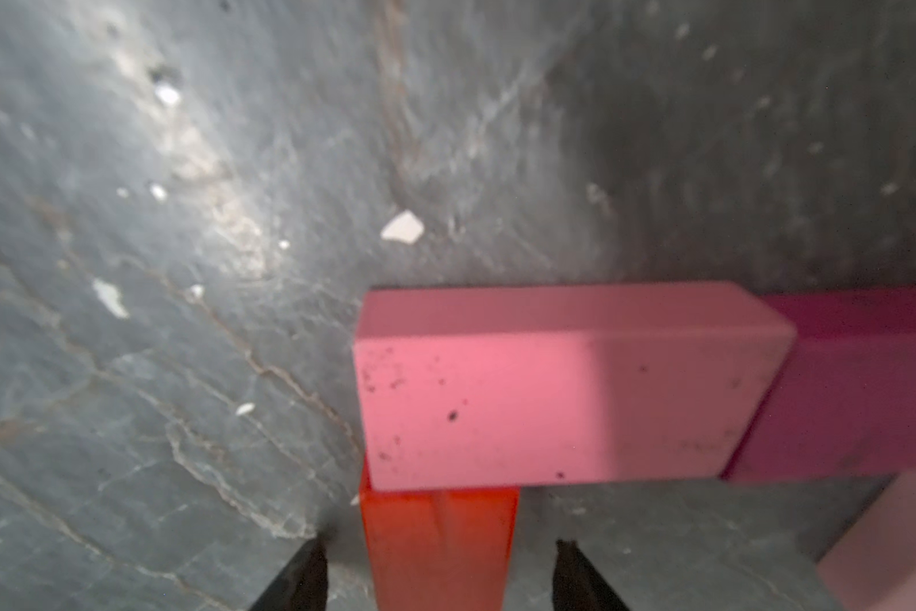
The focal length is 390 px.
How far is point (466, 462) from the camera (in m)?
0.062
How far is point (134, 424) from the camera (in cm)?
7.5
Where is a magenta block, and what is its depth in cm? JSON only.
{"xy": [893, 388], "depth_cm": 5.9}
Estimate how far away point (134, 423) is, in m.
0.075
